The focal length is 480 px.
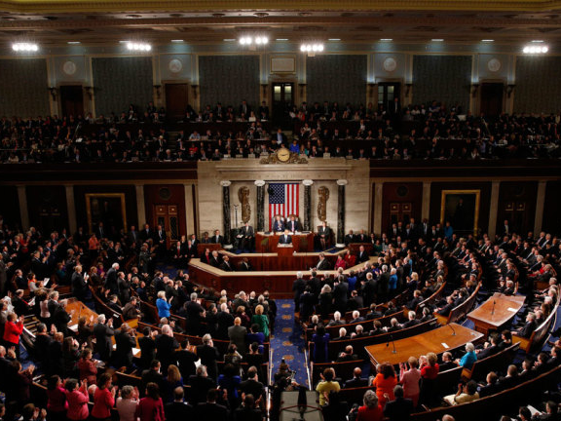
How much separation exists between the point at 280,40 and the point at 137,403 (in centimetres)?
1734

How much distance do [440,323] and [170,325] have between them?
6001 mm

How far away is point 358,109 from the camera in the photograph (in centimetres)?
2063

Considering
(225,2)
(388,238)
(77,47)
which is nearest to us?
(225,2)

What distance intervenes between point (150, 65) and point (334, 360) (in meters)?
17.4

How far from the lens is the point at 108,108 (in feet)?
73.8

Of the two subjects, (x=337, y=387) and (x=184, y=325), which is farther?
(x=184, y=325)

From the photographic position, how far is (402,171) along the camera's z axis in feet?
60.4

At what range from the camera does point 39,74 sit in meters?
22.3

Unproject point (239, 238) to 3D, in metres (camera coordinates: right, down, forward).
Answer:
(-1.56, 1.05, 18.02)

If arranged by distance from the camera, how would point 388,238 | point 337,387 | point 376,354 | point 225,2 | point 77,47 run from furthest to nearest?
1. point 77,47
2. point 388,238
3. point 225,2
4. point 376,354
5. point 337,387

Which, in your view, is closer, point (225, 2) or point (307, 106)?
point (225, 2)

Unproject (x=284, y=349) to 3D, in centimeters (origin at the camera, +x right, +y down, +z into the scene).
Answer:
(10, 321, 1103)

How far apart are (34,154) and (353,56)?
46.9ft

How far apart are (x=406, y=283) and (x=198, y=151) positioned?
31.9 ft

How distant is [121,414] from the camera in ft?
20.1

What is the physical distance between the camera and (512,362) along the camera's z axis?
31.5 feet

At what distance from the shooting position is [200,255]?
17.2 metres

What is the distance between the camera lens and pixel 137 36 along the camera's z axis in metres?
19.2

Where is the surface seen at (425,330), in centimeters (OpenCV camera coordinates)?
(305, 254, 1003)

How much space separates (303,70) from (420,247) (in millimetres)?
10123

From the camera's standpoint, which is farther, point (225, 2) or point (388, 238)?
point (388, 238)

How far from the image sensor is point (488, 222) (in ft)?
62.9
